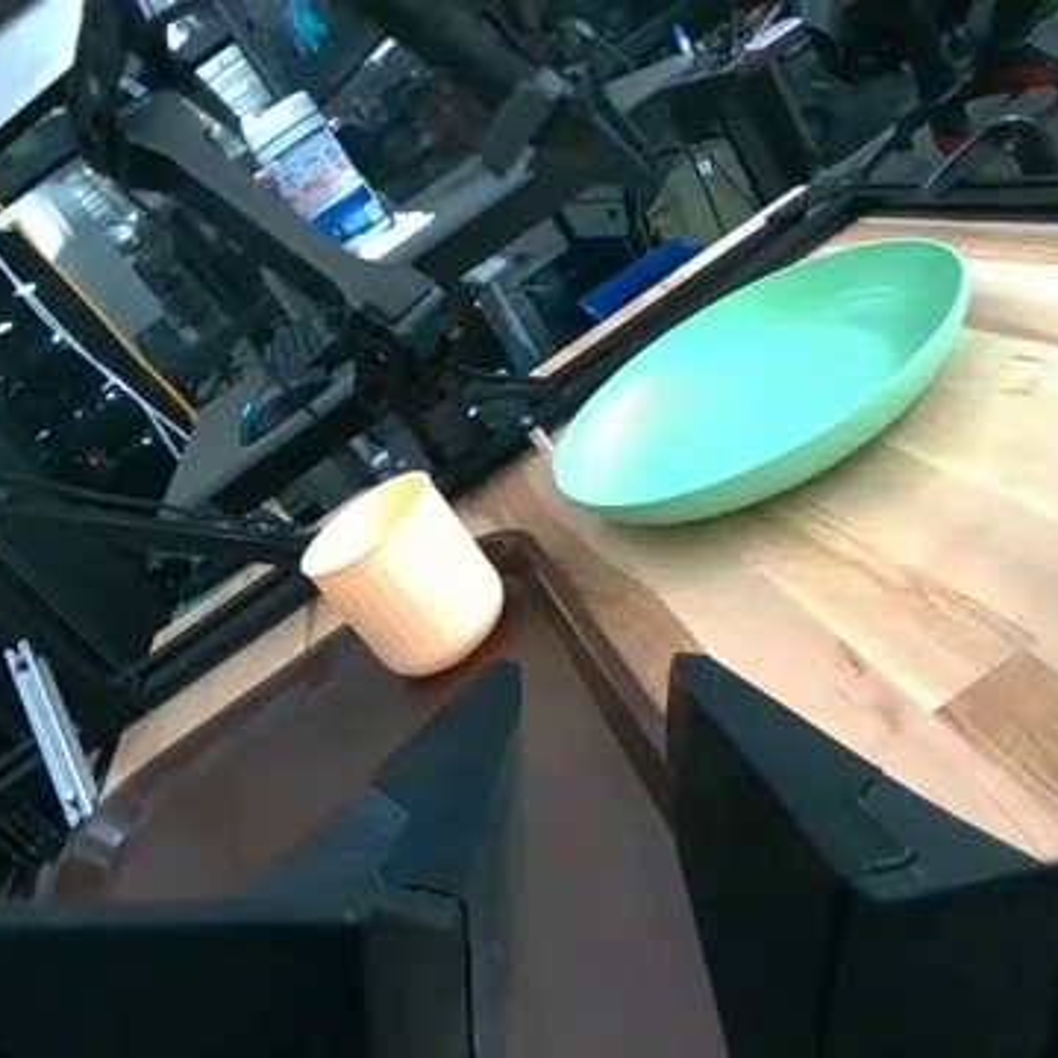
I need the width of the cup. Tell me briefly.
Width-wise, the cup comes in at 0.083 metres.

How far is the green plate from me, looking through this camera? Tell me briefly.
Relative to the camera, the green plate sits at a depth of 0.595 metres.

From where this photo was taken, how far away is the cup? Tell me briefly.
From where the picture was taken, the cup is about 0.501 metres away.

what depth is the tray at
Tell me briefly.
Along the camera's viewing axis, the tray is 0.567 metres out.

